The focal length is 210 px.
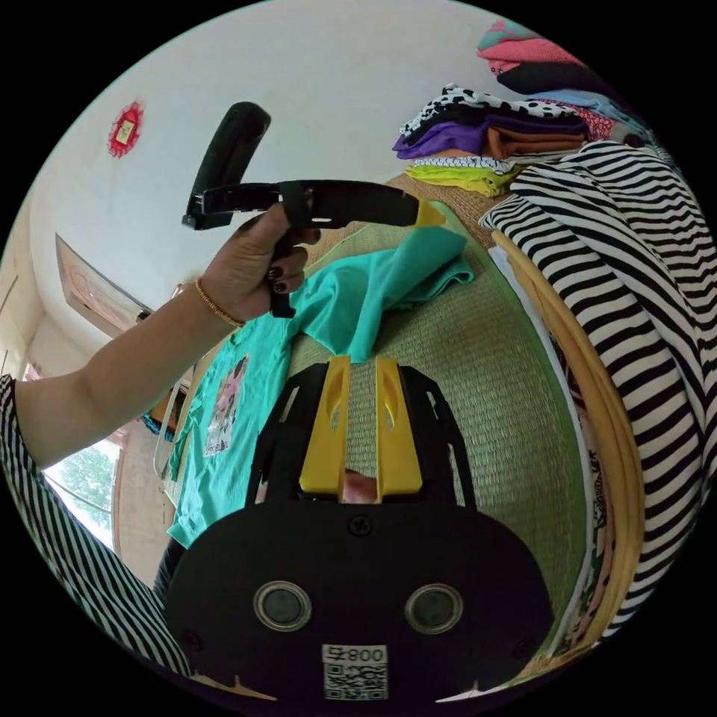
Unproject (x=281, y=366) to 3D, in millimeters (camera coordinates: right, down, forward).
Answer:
(-141, 5, 375)

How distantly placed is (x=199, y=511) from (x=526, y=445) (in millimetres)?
617

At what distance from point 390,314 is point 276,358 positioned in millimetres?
248

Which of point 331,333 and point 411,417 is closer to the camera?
point 411,417

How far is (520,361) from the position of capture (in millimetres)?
146

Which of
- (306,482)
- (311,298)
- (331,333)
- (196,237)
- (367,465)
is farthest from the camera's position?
(196,237)

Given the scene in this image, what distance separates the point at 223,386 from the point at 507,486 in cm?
70.3

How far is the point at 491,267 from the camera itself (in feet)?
0.657

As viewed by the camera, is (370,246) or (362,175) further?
(362,175)

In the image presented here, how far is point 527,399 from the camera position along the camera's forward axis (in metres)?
0.131

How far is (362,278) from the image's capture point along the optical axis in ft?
1.117

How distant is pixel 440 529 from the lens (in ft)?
0.139

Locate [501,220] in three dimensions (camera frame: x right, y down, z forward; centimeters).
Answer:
(10.7, -10.6, 11.2)

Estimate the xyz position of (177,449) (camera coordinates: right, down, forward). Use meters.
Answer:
(-0.805, 0.385, 0.680)

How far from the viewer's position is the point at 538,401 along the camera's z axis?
0.125m

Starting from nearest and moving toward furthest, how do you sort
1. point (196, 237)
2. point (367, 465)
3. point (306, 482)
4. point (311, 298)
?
1. point (306, 482)
2. point (367, 465)
3. point (311, 298)
4. point (196, 237)

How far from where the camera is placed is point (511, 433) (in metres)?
0.129

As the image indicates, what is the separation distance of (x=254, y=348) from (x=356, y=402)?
0.413 meters

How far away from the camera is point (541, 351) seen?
0.136 m

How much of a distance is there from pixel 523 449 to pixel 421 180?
0.623m

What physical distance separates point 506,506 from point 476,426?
0.067 metres

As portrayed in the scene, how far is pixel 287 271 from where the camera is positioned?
0.545 feet

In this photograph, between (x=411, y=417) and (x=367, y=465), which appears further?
(x=367, y=465)
